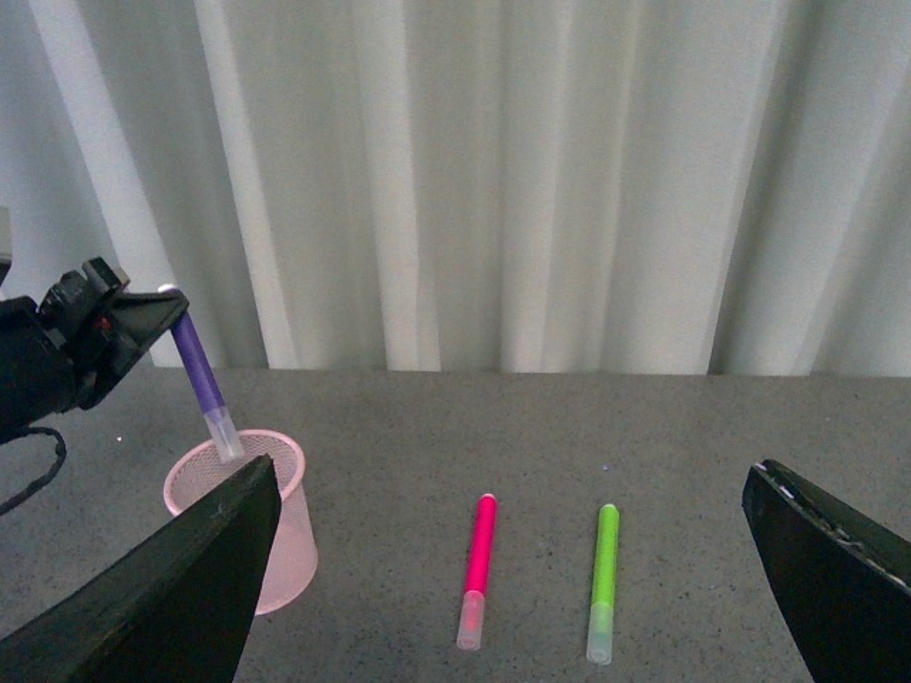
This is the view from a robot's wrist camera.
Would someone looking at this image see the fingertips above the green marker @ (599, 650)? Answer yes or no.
Yes

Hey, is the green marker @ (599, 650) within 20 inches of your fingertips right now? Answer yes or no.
Yes

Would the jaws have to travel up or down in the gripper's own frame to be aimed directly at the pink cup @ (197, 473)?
Down

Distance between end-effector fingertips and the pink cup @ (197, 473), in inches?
About 12.4 inches

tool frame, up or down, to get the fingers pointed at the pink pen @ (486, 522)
Down

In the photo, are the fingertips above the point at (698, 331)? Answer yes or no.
No

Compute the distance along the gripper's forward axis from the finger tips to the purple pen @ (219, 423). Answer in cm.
About 20.5 centimetres

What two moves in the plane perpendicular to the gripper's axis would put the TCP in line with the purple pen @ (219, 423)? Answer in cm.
Left: 15.5 centimetres; down: 14.6 centimetres

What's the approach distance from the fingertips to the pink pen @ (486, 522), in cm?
About 23.7 centimetres

